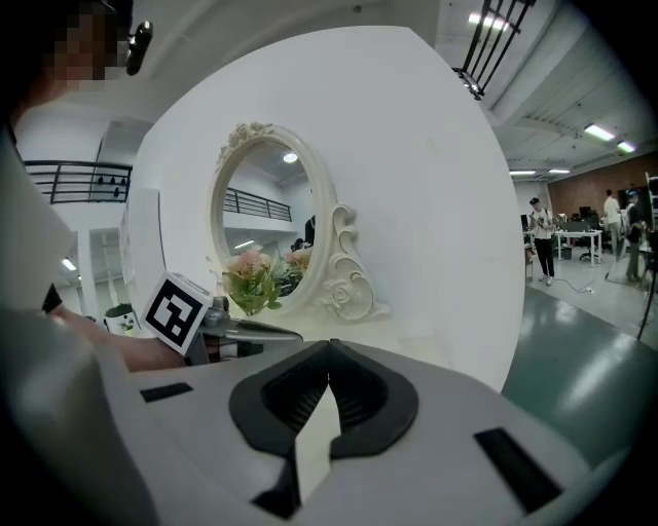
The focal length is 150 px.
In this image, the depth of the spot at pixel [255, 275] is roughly 29.8 cm.
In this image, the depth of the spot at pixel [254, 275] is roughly 29.7 cm.
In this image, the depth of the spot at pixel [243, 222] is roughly 57.3 cm.
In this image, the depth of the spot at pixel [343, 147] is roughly 38.8 cm.
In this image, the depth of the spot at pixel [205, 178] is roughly 56.9 cm.
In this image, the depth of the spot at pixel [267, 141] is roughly 42.1 cm.
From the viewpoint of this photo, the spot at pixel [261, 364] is 7.2 cm away.
